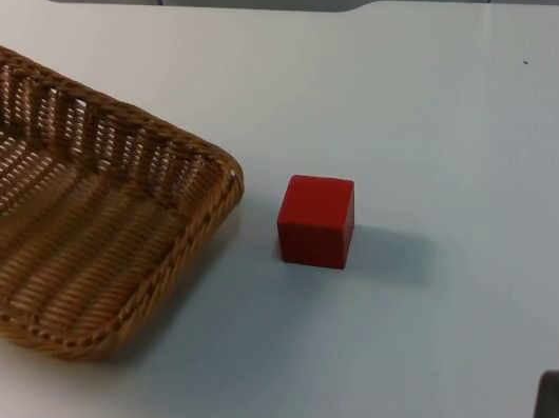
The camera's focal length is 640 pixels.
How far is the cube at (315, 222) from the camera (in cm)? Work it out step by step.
Real span: about 6.9 cm
Edge pixels: (310, 265), (321, 177)
Apparent span = sqrt((321 - 310)^2 + (265 - 177)^2) = 89 px
Distance = focal length * real span / apparent span = 640 * 6.9 / 89 = 49.6 cm
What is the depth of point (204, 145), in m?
0.497
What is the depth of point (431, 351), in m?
0.448
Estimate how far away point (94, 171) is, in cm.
54.5
